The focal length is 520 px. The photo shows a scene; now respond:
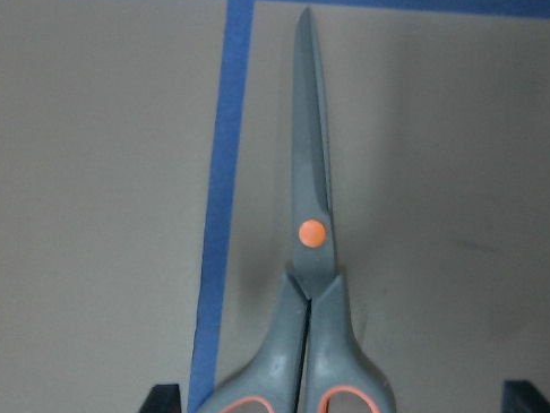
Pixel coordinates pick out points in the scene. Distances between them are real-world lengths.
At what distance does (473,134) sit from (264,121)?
0.076 m

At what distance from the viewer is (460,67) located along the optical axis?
0.182 m

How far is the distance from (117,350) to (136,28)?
12.7 centimetres

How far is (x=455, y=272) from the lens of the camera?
0.187 meters

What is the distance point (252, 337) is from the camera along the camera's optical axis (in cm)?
20.4

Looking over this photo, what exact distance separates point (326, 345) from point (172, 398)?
71 millimetres

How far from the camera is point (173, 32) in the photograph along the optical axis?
201mm

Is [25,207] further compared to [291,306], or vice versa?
[25,207]

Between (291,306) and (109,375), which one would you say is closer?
(291,306)

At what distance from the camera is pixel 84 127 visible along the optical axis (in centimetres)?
21.0

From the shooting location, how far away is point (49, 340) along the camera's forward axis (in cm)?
21.9

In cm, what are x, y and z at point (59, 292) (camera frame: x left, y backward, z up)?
(8.7, -21.7, -3.5)

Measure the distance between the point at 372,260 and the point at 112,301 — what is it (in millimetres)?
105

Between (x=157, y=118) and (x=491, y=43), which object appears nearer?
(x=491, y=43)

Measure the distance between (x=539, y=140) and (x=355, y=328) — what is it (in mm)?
94

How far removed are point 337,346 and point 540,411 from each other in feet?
0.262

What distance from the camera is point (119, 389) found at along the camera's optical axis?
0.215 m

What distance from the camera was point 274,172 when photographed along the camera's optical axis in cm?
19.7

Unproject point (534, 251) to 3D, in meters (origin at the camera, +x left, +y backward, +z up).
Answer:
(-0.092, -0.181, -0.016)

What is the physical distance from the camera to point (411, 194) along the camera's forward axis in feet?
0.618

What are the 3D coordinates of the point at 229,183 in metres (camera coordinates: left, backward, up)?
(0.017, -0.201, 0.009)
